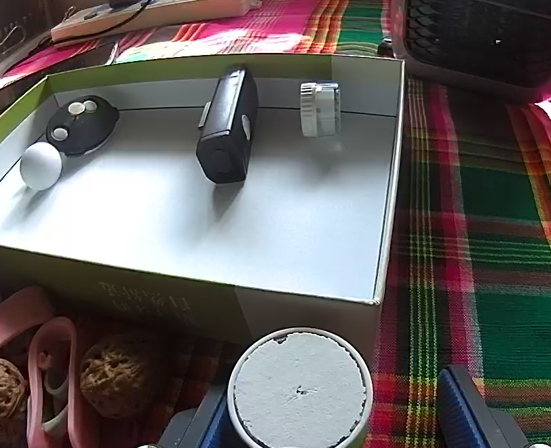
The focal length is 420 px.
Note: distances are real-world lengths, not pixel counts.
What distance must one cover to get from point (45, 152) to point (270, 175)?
12.7 cm

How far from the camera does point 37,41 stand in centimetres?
52.0

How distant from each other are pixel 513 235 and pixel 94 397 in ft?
0.54

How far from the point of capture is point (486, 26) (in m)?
0.20

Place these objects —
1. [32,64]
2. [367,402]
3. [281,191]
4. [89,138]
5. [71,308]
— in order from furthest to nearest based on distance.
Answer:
[32,64]
[89,138]
[281,191]
[71,308]
[367,402]

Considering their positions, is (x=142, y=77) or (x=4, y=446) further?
(x=142, y=77)

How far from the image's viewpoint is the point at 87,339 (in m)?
0.13

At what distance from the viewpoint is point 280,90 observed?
22.4 cm

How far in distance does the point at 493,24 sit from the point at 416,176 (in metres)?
0.11

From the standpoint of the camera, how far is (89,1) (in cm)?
56.6

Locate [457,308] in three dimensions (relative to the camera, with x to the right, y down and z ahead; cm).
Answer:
(6.3, 2.9, 13.3)

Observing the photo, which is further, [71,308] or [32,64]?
[32,64]

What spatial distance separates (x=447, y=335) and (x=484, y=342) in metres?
0.01

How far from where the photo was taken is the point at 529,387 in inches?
4.26

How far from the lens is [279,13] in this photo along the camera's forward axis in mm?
384

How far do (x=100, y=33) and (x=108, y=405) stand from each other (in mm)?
444

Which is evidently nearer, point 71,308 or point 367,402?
point 367,402

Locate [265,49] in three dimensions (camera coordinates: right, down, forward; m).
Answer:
(-0.011, -0.136, 0.308)

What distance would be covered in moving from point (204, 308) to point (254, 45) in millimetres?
261

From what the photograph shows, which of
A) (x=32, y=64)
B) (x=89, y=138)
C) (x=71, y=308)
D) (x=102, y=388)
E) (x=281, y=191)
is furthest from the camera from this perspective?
(x=32, y=64)

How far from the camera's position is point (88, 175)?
0.21 meters

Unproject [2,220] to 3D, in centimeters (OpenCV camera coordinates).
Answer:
(-15.6, -0.6, 20.1)

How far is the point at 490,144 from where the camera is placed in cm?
19.8
